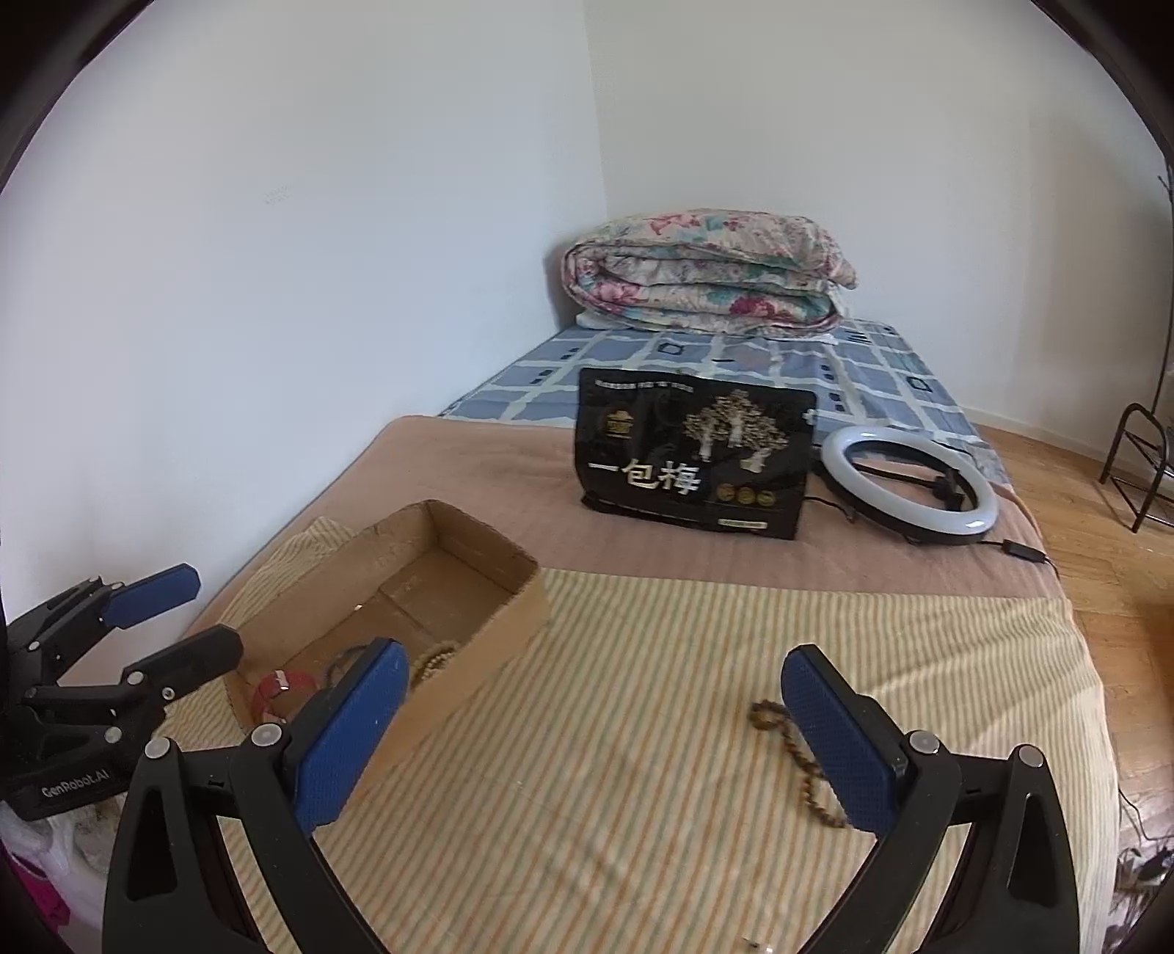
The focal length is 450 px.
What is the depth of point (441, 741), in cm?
28.4
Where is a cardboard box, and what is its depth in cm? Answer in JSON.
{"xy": [425, 577], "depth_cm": 40.9}
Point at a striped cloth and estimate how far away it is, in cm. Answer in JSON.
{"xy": [601, 803], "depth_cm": 24.3}
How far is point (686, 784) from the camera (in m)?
0.25
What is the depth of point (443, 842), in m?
0.22
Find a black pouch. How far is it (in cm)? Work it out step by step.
Pixel: (674, 448)
Edges: (681, 524), (700, 378)
Span in the image = √((700 − 681)² + (524 − 378)²) = 147 px
Actual span ≈ 14.6 cm
Depth = focal length × actual span / span in the image = 450 × 14.6 / 147 = 44.7 cm
